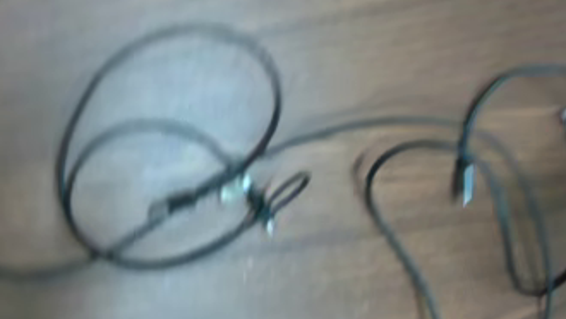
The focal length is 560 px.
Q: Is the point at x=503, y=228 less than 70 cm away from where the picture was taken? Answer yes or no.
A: Yes
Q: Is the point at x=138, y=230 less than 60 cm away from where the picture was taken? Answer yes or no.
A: Yes
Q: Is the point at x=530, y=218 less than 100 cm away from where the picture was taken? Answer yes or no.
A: Yes
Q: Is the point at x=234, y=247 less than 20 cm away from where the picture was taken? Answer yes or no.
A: No
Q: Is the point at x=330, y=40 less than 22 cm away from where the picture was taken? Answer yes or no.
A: No
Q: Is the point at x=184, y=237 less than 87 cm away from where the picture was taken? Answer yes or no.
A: Yes
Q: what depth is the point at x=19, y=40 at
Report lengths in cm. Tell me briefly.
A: 34.2 cm.
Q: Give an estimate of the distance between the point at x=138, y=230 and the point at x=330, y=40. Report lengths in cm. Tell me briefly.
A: It comes to 19.4 cm.
